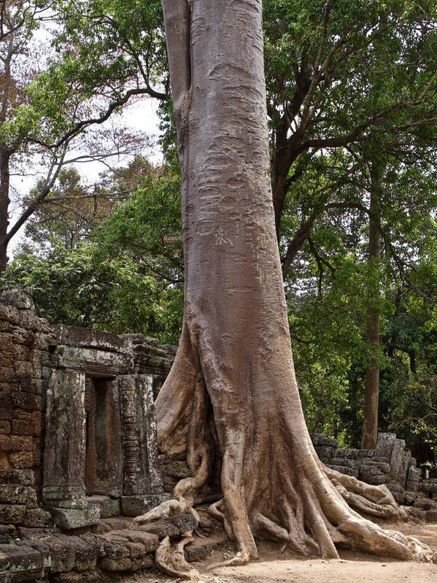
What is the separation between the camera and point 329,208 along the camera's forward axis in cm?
1168

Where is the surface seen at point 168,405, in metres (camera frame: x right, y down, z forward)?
(-0.45, 1.02, 5.70)

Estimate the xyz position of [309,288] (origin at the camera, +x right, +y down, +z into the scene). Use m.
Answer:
(2.09, -0.06, 14.57)

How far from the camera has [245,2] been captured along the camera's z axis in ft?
22.1

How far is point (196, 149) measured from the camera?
6416mm

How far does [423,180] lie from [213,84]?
194 inches

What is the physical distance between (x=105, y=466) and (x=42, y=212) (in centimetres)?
1360

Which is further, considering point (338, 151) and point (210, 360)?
point (338, 151)

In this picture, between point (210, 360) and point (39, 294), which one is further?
point (39, 294)

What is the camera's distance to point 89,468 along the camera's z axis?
487 cm

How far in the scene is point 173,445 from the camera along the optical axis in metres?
5.67

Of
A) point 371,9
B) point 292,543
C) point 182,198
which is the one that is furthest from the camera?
point 371,9

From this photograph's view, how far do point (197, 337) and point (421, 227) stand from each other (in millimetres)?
6952

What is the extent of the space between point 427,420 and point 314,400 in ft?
9.58

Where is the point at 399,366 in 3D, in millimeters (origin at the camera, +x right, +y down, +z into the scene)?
(4337, 1803, 15223)

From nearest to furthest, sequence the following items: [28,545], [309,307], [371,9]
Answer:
[28,545] < [371,9] < [309,307]

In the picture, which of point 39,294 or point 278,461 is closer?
point 278,461

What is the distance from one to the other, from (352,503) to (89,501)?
8.88 feet

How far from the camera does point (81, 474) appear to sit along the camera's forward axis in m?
4.24

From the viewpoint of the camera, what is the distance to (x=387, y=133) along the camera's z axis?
31.8ft

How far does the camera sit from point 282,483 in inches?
207

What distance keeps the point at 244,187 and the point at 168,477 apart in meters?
2.75

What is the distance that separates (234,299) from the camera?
5694mm
